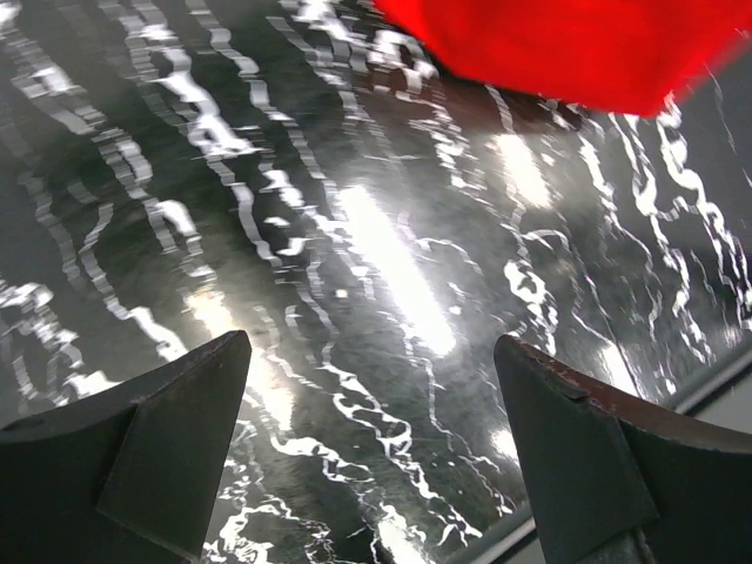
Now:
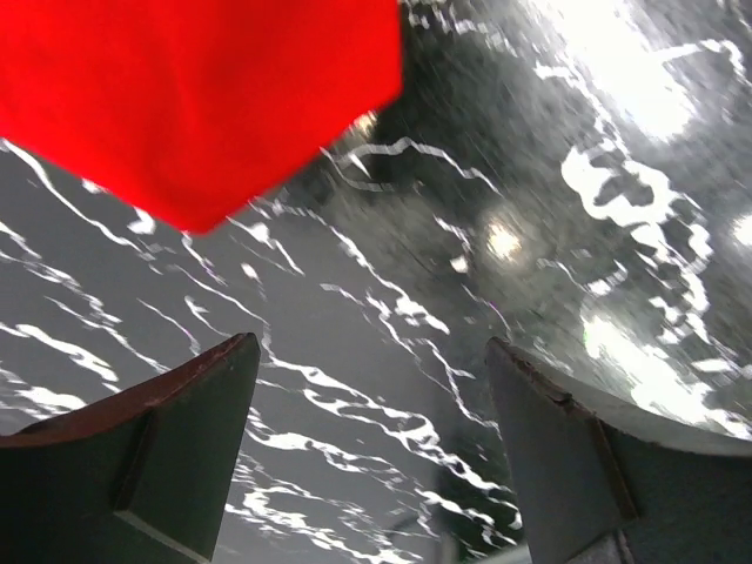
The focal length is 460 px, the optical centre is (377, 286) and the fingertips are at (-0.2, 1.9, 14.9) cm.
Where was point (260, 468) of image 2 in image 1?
[259, 479]
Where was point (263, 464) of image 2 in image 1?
[265, 474]
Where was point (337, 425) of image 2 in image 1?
[345, 430]
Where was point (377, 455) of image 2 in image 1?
[363, 462]
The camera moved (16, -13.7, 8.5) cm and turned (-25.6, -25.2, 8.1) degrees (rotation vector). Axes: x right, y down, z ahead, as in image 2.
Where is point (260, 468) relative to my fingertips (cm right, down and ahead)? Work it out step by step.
Same point in image 1: (259, 479)
Lens distortion: small
Without the rotation = (259, 479) rotated by (25.6, 25.2, -8.1) degrees = (481, 260)
Disparity in x = 481 - 260 = 221 px
Pixels from centre = 481 - 377 = 104 px
Depth = (focal length × move right - pixels from centre × move ahead) / disparity = (460 × 16 - 104 × 8.5) / 221 = (7360 - 884) / 221 = 6476 / 221 = 29.3 cm
Right of the camera = (x - centre x) × depth / focal length = (260 - 377) × 29.3 / 460 = -7.5 cm
Down from the camera = (y - centre y) × depth / focal length = (468 - 286) × 29.3 / 460 = 11.6 cm
Offset = (right, down, depth) - fingertips = (-7.5, 11.6, 29.3) - (-0.2, 1.9, 14.9) = (-7.3, 9.7, 14.4) cm
Between the fingers? no
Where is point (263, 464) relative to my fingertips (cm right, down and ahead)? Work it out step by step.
Same point in image 1: (265, 474)
Lens distortion: small
Without the rotation = (265, 474) rotated by (25.6, 25.2, -8.1) degrees = (486, 255)
Disparity in x = 486 - 263 = 223 px
Pixels from centre = 486 - 377 = 109 px
Depth = (focal length × move right - pixels from centre × move ahead) / disparity = (460 × 16 - 109 × 8.5) / 223 = (7360 - 926.5) / 223 = 6433.5 / 223 = 28.8 cm
Right of the camera ≈ -7.2 cm
Down from the camera ≈ 11.3 cm
Offset = (right, down, depth) - fingertips = (-7.2, 11.3, 28.8) - (-0.2, 1.9, 14.9) = (-7.0, 9.4, 13.9) cm
Between the fingers? no
